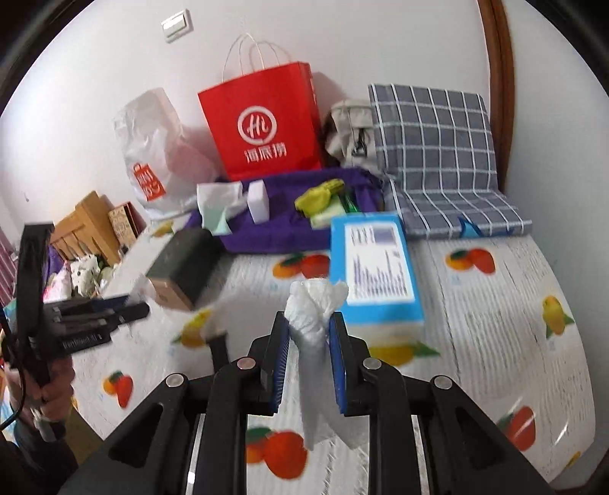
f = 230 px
Quick one: depth of point x=426, y=407?
Answer: roughly 0.060 meters
Quick one: depth of point x=198, y=269?
Answer: roughly 0.323 meters
Quick one: depth of the crumpled white tissue at x=314, y=324?
Answer: roughly 0.112 meters
Quick one: depth of point x=308, y=241?
Answer: roughly 0.338 meters
Quick one: depth of point x=240, y=377?
Answer: roughly 0.069 meters
Quick one: depth of point x=437, y=181?
Answer: roughly 0.385 meters
In three-dimensional space, how far apart are the crumpled white tissue at x=314, y=324 and point x=240, y=377?
Answer: roughly 0.051 meters
